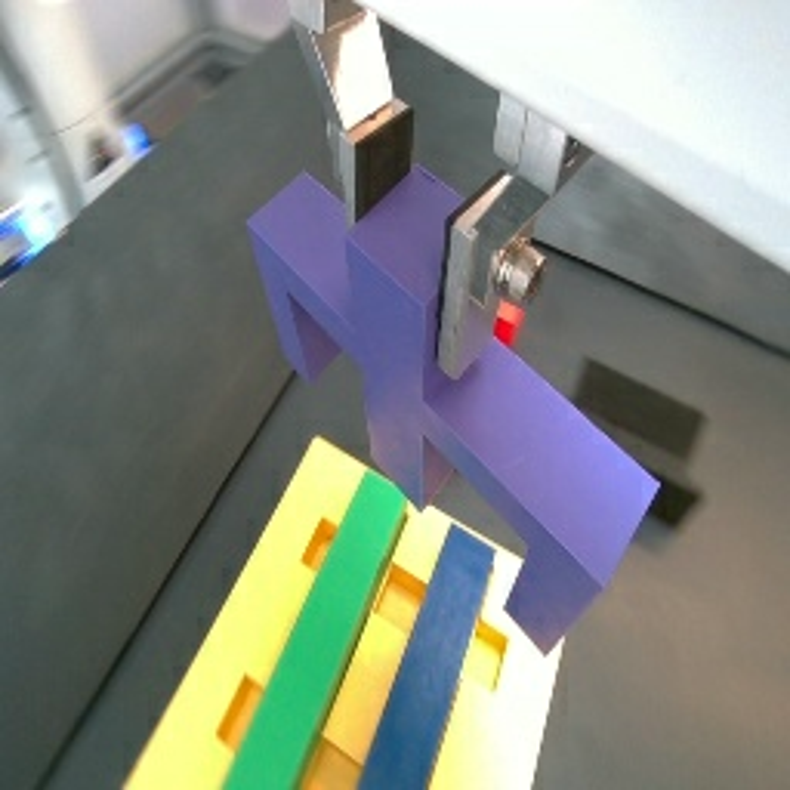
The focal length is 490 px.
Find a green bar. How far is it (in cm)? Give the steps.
Pixel: (322, 634)
Opposite edges: (295, 629), (349, 652)
Apparent size = sqrt((349 - 295)^2 + (652 - 629)^2) = 59 px
Real size: about 3.8 cm
Distance = focal length * real size / apparent size = 490 * 3.8 / 59 = 31.6 cm
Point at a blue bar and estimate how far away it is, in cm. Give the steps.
Pixel: (449, 649)
Opposite edges: (406, 657), (459, 674)
Apparent size = sqrt((459 - 406)^2 + (674 - 657)^2) = 56 px
Real size: about 3.5 cm
Distance = focal length * real size / apparent size = 490 * 3.5 / 56 = 30.6 cm
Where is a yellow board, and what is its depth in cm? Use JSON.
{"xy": [229, 680], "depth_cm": 33.1}
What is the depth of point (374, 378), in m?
0.179
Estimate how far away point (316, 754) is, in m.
0.329
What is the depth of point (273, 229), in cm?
19.9
